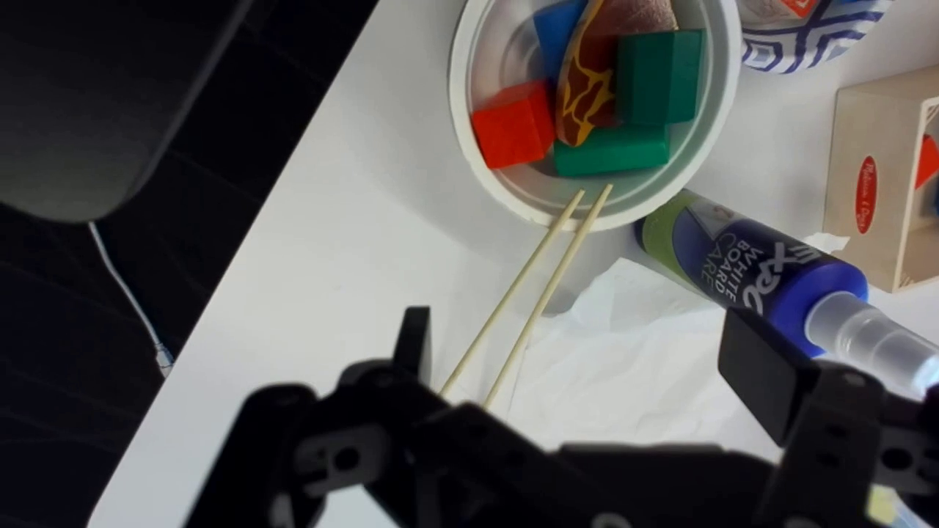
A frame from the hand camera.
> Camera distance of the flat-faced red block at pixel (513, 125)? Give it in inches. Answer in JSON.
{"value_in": 10.3}
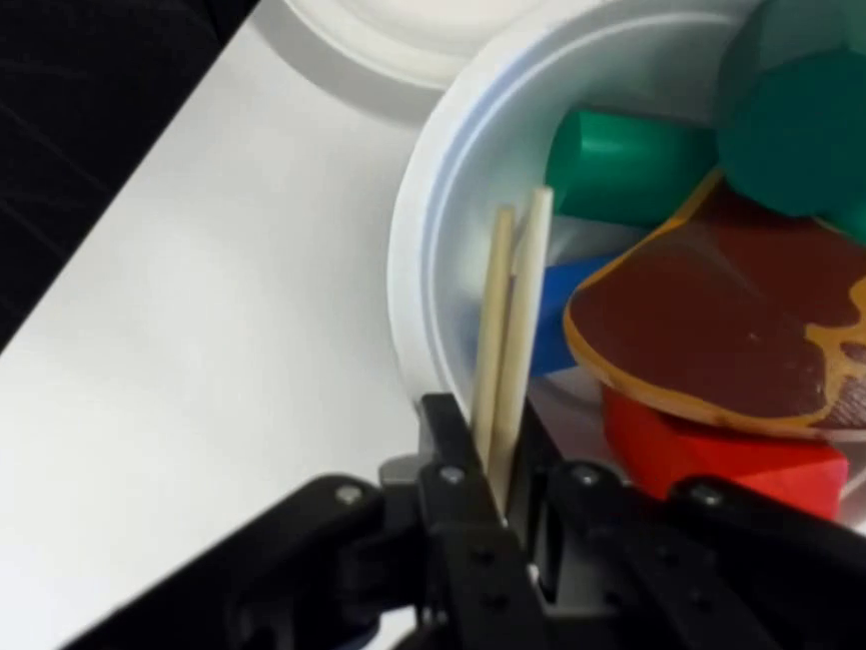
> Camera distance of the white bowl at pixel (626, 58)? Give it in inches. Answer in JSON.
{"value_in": 7.6}
